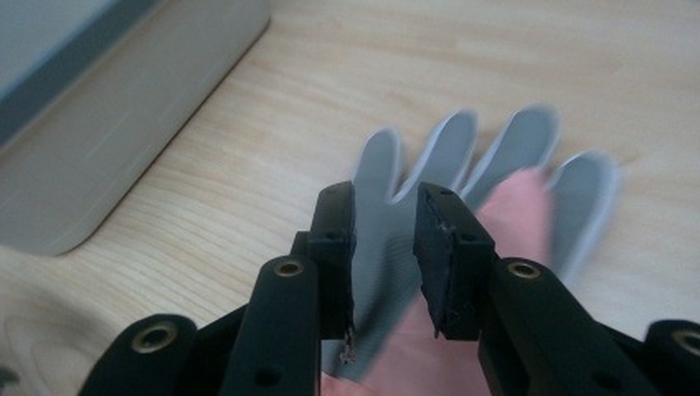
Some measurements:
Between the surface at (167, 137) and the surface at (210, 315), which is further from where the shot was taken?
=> the surface at (167, 137)
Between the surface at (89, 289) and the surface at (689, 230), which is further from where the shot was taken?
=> the surface at (89, 289)
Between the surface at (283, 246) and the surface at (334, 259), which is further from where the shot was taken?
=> the surface at (283, 246)
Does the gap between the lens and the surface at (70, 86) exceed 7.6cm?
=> yep
